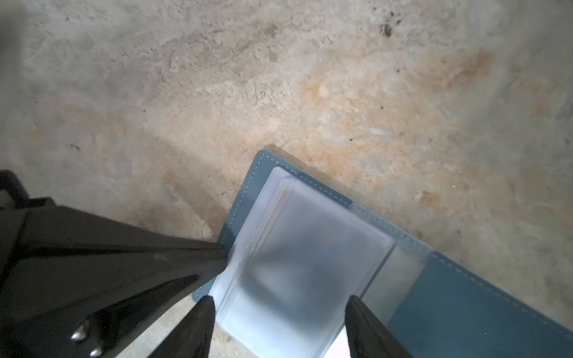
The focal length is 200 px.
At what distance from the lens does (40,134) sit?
150 mm

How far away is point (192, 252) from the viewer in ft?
0.334

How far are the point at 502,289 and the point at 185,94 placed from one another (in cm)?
20.3

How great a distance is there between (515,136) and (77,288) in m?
0.191

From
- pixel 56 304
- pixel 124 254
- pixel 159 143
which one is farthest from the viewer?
pixel 159 143

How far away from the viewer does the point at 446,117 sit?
0.101m

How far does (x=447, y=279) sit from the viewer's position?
0.343ft

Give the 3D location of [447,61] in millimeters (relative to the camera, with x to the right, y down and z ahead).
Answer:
(84, -60, 99)

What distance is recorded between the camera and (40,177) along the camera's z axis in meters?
0.154

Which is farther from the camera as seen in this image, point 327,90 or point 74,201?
point 74,201

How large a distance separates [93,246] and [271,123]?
9.7 centimetres

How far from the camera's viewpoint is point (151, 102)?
131 mm

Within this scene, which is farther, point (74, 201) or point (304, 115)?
point (74, 201)

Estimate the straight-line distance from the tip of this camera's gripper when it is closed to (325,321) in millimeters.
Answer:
37

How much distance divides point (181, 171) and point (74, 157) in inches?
3.42

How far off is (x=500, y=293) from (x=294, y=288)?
0.104 m

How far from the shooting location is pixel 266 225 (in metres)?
0.115

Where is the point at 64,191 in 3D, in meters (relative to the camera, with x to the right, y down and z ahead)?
(-0.158, -0.001, 0.150)

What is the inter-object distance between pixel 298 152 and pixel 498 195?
0.101 meters

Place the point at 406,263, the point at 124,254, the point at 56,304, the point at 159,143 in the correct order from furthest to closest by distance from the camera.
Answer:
the point at 159,143 > the point at 406,263 > the point at 124,254 > the point at 56,304

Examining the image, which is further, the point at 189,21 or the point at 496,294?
the point at 189,21

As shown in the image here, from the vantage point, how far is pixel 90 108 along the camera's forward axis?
140 millimetres

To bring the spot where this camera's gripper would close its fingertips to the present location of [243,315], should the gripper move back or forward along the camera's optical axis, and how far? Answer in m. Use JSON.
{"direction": "forward", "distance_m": 0.026}

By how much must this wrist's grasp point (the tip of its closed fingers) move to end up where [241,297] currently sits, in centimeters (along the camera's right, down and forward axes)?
(-2.0, 0.8, 2.5)

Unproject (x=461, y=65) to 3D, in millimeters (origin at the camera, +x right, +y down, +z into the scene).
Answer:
(90, -58, 98)

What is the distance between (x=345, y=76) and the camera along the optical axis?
10.8 cm

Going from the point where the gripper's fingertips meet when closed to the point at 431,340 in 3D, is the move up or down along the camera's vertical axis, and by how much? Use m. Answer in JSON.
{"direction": "down", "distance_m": 0.023}
